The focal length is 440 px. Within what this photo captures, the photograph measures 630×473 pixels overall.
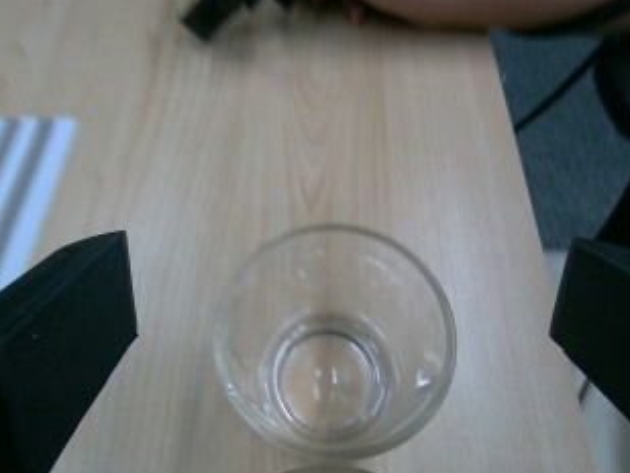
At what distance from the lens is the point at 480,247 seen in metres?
0.245

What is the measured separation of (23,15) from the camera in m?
0.341

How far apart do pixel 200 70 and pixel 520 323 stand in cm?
26.0

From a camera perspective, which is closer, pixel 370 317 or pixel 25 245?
pixel 370 317

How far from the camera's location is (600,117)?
3.767 feet

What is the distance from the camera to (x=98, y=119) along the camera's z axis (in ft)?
0.949

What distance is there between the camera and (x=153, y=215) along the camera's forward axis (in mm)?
254

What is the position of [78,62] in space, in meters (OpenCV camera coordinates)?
(-0.172, -0.127, 0.316)

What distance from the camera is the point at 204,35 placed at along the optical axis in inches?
12.31

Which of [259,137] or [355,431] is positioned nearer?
[355,431]

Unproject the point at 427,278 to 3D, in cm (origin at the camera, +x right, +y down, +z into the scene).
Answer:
(3.6, 1.4, 14.5)

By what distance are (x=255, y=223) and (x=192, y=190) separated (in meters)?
0.045

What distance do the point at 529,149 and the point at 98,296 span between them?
117.9cm

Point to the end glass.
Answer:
[335,345]

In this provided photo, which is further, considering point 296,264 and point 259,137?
point 259,137

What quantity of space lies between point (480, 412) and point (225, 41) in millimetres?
292

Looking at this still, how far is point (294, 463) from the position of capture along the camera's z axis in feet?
0.637

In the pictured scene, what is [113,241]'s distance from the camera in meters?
0.083
